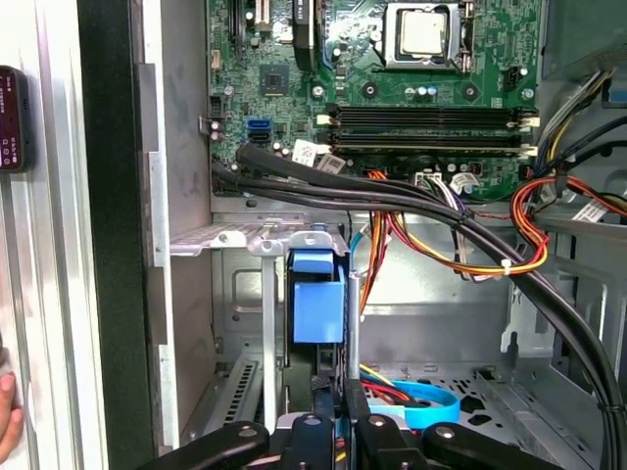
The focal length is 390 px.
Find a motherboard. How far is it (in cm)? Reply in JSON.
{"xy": [406, 90], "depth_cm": 28.8}
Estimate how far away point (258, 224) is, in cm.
29.7
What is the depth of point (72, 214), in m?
0.31
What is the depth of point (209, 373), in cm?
29.0
